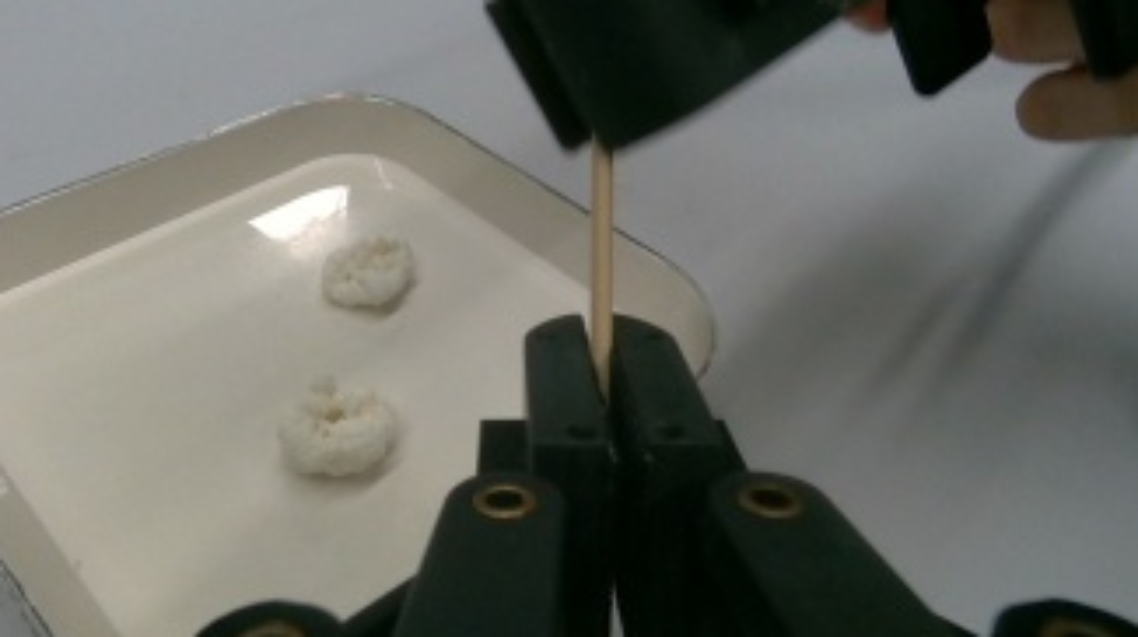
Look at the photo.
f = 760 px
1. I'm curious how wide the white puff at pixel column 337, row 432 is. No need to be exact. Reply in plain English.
roughly 2 cm
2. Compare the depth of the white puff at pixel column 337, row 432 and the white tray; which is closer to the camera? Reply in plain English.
The white puff sits closer.
